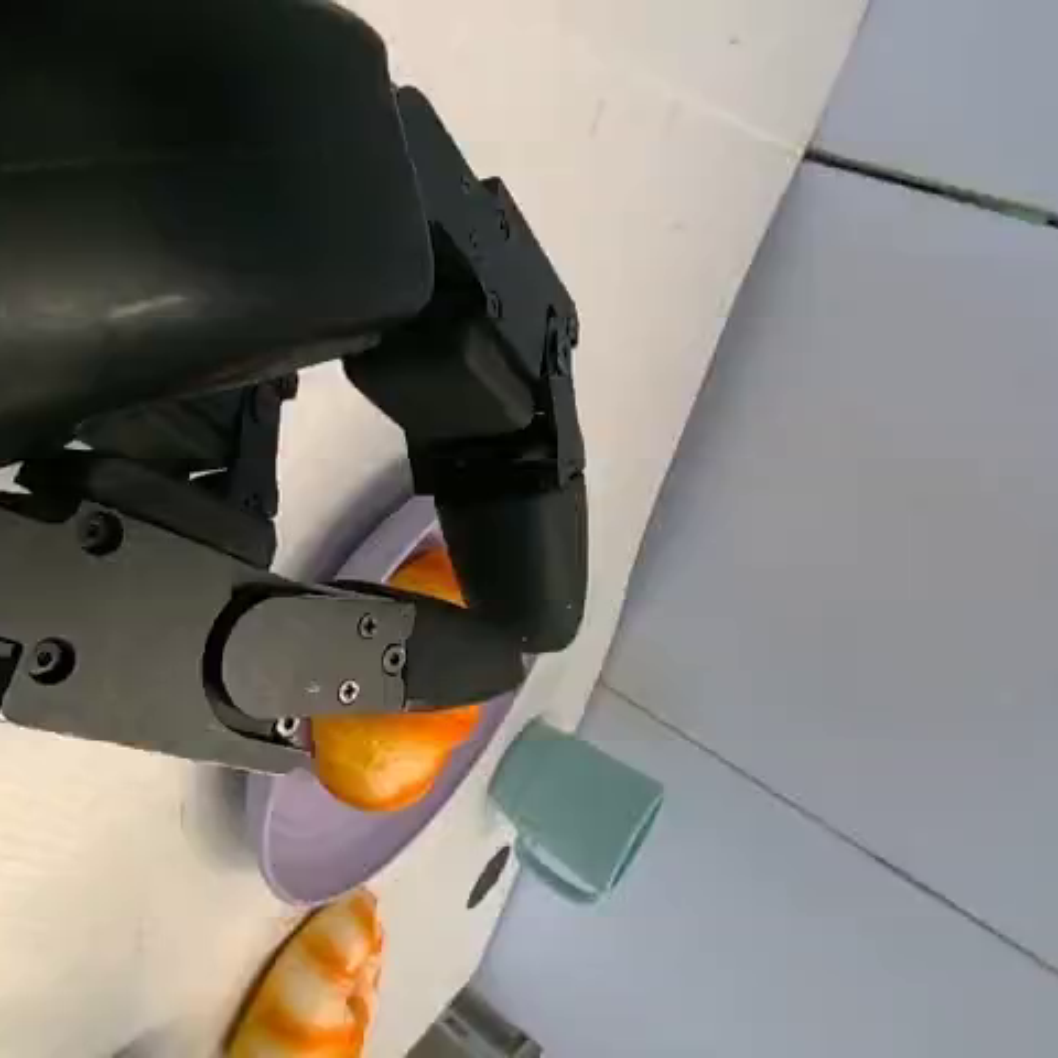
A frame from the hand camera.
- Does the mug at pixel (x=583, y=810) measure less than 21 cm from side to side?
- Yep.
